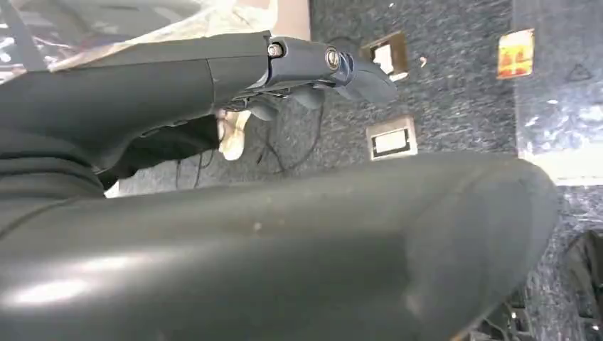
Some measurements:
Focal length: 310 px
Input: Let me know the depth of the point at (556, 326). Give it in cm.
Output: 51.6 cm.
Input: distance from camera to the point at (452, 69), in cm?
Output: 66.8 cm.
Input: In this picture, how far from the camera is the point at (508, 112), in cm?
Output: 59.7 cm.
